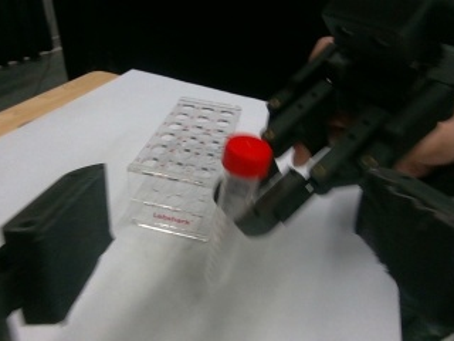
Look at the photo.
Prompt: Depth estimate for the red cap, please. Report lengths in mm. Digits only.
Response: 135

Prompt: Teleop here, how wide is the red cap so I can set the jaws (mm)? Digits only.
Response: 21

